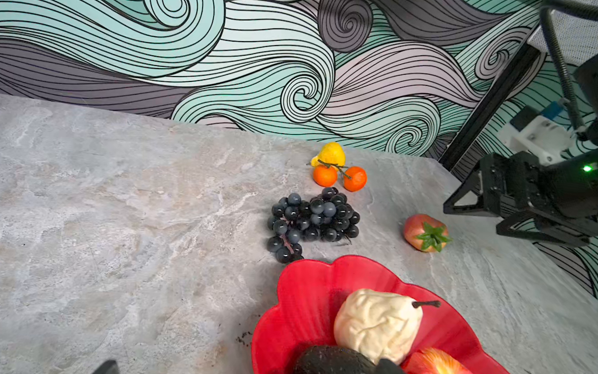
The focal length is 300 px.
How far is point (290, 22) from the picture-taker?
0.58 meters

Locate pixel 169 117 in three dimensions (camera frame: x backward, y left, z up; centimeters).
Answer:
(-57.4, 26.7, 13.1)

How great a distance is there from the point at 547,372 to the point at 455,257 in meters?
0.17

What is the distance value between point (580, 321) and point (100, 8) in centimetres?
87.9

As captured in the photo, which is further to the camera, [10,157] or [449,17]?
[449,17]

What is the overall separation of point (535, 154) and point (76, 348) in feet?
1.73

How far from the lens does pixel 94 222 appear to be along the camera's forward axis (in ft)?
1.02

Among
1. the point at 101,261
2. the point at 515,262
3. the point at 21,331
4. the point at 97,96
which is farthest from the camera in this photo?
the point at 515,262

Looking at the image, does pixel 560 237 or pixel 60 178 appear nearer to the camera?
pixel 60 178

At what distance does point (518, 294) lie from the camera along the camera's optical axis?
52.9 centimetres

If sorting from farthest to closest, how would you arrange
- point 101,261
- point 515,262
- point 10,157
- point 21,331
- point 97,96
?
point 515,262 → point 97,96 → point 10,157 → point 101,261 → point 21,331

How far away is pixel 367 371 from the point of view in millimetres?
248

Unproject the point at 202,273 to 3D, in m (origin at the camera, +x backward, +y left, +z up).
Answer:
(-0.320, 0.111, -0.092)

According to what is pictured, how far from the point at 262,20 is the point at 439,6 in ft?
1.20

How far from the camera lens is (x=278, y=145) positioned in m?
0.63

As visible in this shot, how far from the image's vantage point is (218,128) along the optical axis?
0.59 meters

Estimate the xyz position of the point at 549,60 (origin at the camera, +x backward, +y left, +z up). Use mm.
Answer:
(-770, -531, 256)

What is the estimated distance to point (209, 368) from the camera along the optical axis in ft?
0.82

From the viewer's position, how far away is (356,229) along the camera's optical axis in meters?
0.45

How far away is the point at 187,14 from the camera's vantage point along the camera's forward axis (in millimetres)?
500

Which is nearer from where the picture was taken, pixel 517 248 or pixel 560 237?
pixel 560 237

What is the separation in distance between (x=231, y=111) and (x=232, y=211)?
281mm

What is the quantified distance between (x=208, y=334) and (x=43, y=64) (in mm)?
507
